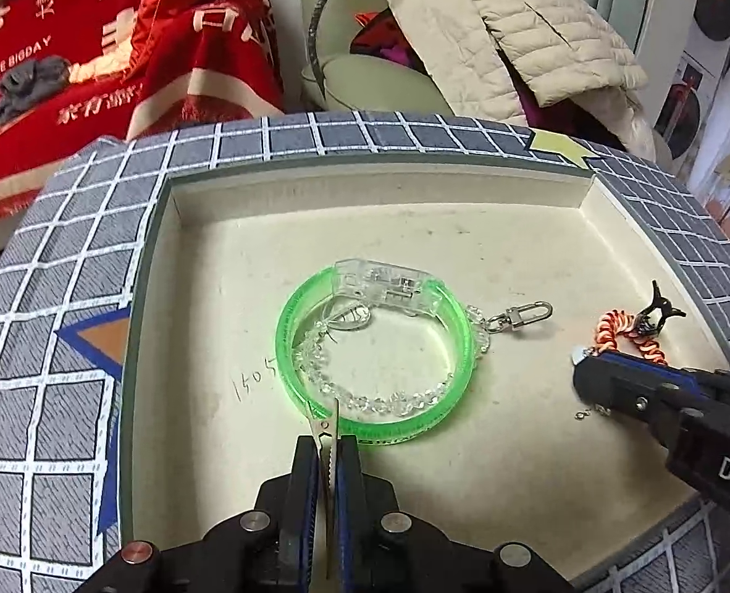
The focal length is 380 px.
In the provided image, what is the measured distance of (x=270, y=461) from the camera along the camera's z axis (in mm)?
121

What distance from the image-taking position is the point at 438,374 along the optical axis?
0.150 metres

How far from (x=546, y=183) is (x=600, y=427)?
0.552ft

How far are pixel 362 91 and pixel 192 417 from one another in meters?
0.578

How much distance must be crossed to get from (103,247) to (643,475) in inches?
12.19

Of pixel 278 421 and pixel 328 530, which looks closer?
pixel 328 530

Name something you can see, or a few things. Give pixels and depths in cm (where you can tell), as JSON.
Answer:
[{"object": "beige jacket", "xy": [509, 32]}, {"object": "cream tray", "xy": [448, 205], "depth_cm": 23.2}, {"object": "green bangle", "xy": [374, 353]}, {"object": "grey checked cloth", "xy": [34, 420], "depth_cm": 11.3}, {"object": "red-covered sofa", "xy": [15, 63]}, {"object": "thin metal hair clip", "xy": [328, 420], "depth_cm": 12.2}]

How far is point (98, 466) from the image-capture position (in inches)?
4.27

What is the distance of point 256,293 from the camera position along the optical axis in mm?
169

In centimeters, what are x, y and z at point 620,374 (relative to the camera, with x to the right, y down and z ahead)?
(10.4, 2.7, 12.6)

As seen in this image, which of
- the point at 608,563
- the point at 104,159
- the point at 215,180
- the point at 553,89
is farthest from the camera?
the point at 553,89

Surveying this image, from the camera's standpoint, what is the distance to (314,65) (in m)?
0.637

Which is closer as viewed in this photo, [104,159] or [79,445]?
[79,445]

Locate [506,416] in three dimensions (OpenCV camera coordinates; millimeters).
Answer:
(58, 46, 141)

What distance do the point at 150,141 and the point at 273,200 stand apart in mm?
171

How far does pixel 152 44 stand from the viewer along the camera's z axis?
655 mm

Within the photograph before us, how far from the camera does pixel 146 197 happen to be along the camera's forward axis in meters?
0.219

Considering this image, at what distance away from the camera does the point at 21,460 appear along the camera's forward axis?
0.330 feet
